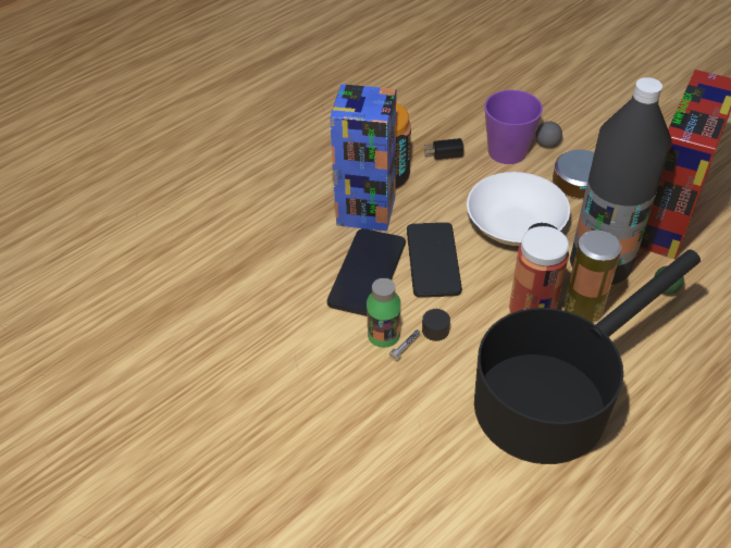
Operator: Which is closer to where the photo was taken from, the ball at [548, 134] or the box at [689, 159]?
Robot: box
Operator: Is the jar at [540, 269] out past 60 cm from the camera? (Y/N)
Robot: Y
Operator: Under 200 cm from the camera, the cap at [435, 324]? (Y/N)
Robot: Y
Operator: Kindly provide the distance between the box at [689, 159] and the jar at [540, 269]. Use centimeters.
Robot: 25.0
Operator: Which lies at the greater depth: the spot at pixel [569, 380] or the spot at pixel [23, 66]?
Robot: spot at pixel [23, 66]
